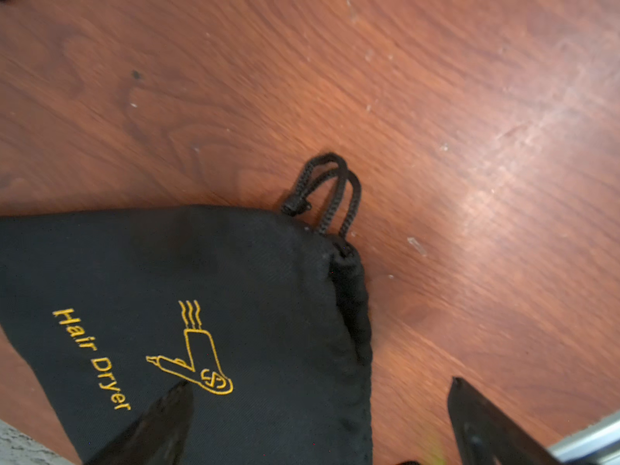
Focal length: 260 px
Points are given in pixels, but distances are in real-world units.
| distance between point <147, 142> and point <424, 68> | 121 millimeters |
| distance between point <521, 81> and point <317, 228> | 88 millimeters |
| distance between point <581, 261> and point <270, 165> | 132 millimeters |
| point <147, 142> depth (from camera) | 126 millimeters |
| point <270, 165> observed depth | 115 millimeters |
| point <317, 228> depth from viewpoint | 118 millimeters |
